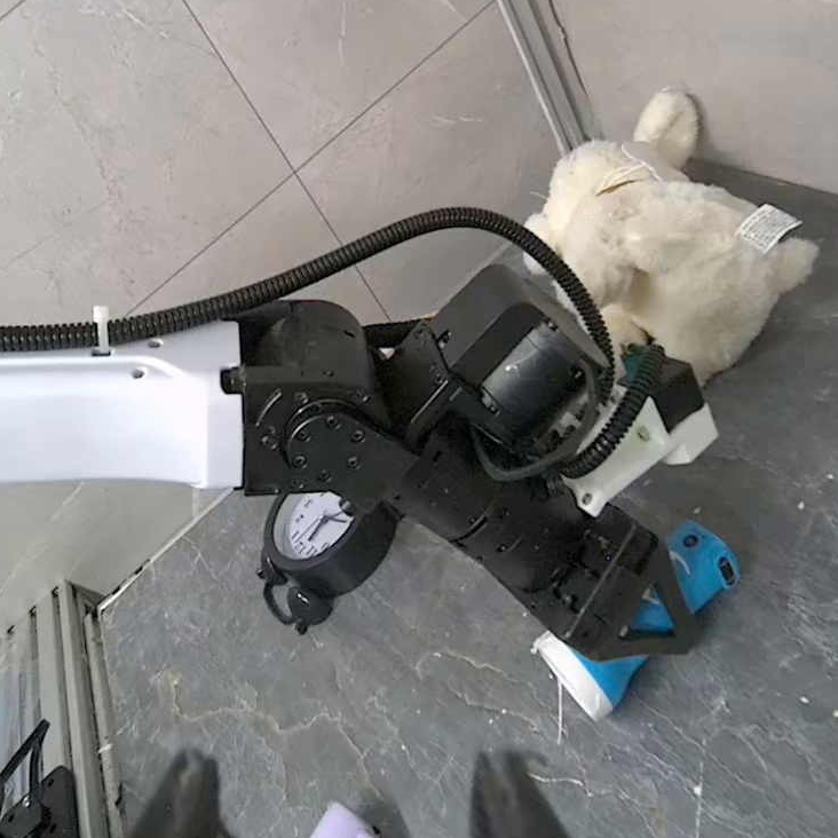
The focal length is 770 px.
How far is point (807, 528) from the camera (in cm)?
44.0
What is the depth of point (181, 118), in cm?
70.3
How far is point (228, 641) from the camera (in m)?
0.63
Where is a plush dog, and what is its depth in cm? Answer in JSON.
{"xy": [686, 262], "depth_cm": 50.6}
